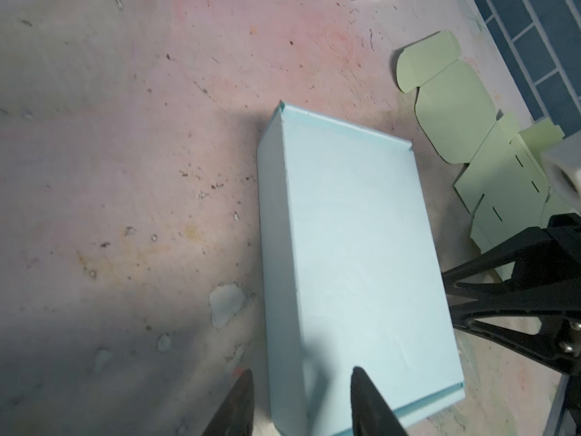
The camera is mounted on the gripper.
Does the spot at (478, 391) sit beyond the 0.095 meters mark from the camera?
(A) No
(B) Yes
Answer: B
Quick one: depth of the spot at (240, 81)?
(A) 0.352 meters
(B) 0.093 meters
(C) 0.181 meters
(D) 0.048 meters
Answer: C
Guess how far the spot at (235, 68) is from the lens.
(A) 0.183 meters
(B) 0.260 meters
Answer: A
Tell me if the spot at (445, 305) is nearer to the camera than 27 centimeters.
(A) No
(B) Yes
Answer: B
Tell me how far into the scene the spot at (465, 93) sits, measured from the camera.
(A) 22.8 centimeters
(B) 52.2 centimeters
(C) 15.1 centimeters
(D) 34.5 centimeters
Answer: D
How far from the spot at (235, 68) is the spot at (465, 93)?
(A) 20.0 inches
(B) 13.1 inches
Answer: B
